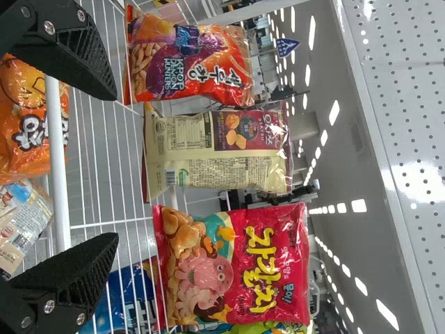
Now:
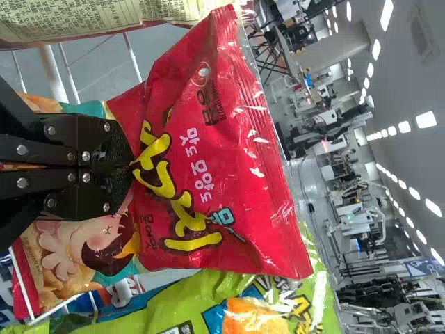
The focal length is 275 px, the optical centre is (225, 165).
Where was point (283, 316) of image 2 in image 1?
out of view
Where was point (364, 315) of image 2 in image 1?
out of view
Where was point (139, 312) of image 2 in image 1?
[229, 333]
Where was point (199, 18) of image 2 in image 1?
[269, 190]
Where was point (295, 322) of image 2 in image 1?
out of view
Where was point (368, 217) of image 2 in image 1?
hidden
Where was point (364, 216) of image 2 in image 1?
hidden
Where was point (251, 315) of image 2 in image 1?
out of view
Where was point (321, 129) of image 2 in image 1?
[273, 201]
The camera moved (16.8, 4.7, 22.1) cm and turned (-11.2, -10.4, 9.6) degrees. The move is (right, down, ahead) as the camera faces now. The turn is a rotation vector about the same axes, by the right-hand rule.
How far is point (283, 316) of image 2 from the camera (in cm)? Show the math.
Match in image 1: out of view, so can't triangulate
Depth by eye ≈ 18.7 cm
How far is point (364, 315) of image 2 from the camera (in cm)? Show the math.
Match in image 1: out of view, so can't triangulate
Depth by eye ≈ 291.2 cm
